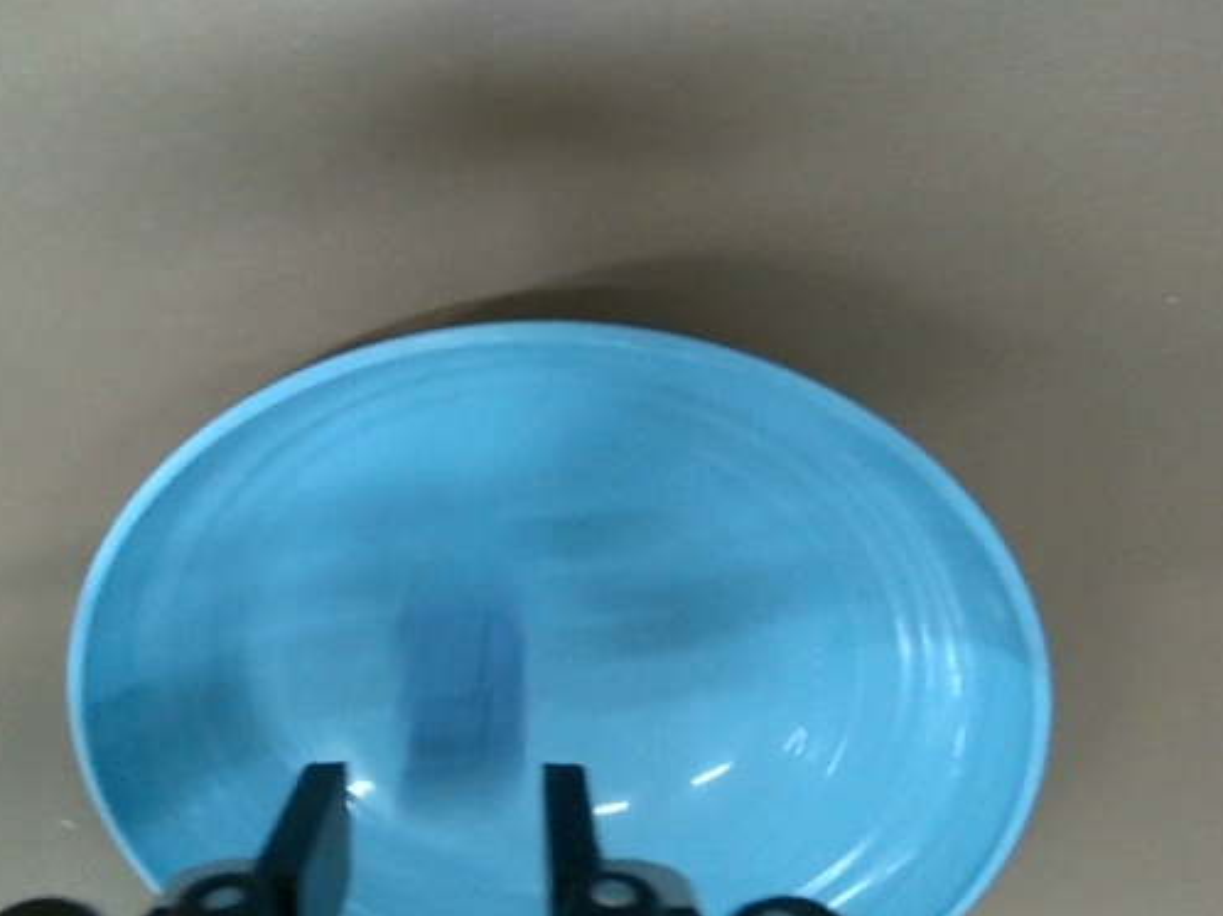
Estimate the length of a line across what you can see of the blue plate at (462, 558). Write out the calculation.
Actual span ~ 18.8 cm
Edges: (81, 756), (1020, 578)
Apparent span = sqrt((1020 - 81)**2 + (756 - 578)**2) = 956 px
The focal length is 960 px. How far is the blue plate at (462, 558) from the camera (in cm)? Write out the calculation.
Depth = focal length * actual span / apparent span = 960 * 18.8 / 956 = 18.9 cm
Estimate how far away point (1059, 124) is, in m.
0.158
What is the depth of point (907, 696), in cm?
19.9
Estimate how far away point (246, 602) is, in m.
0.199
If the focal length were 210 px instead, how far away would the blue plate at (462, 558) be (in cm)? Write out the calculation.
Depth = focal length * actual span / apparent span = 210 * 18.8 / 956 = 4.1 cm
